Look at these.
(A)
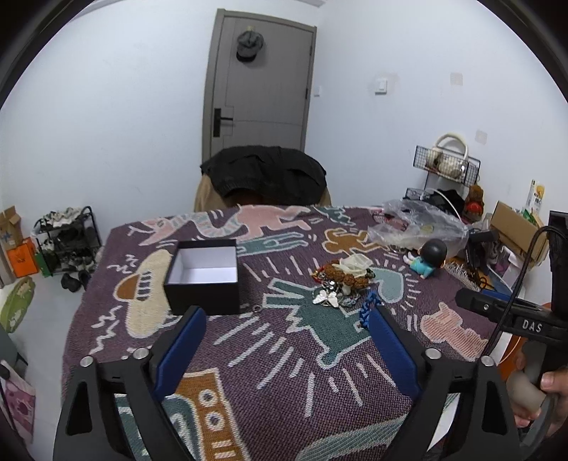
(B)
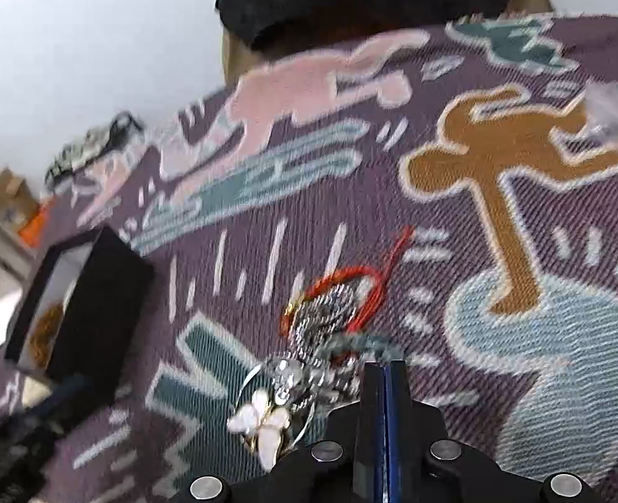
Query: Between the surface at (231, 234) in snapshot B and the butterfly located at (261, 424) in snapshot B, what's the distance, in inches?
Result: 5.8 inches.
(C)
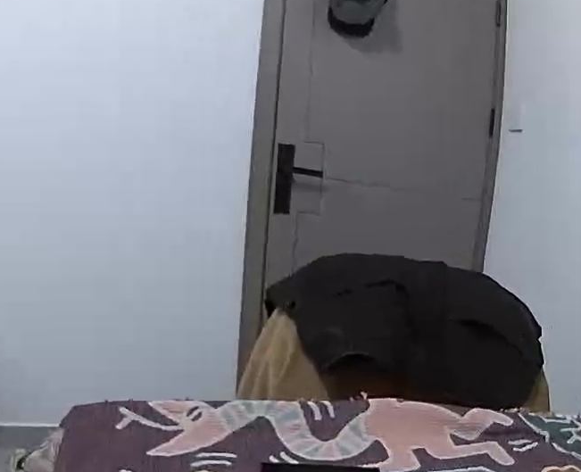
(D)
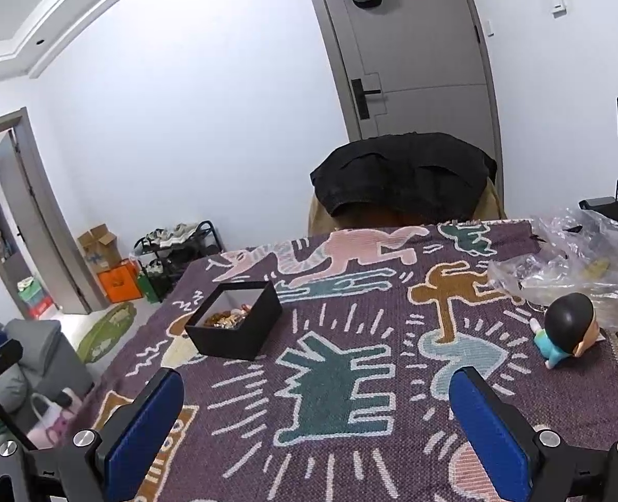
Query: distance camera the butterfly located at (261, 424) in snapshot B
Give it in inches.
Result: 6.7 inches.
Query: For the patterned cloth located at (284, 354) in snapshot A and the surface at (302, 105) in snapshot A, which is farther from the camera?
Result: The surface at (302, 105) in snapshot A.
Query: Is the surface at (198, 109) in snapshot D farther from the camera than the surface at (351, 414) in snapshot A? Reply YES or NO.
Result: YES.
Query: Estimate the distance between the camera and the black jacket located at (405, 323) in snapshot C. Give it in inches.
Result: 34.8 inches.
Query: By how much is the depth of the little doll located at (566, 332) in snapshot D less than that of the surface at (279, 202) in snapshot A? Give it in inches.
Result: 22.5 inches.
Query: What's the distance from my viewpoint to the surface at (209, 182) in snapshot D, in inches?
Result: 79.1 inches.
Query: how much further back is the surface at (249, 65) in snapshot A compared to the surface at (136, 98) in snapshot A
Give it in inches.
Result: 8.1 inches.
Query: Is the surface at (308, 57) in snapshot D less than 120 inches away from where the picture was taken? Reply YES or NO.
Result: YES.
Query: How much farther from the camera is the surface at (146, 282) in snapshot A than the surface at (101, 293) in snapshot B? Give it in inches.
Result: 3.3 inches.
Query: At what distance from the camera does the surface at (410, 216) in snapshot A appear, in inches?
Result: 21.2 inches.
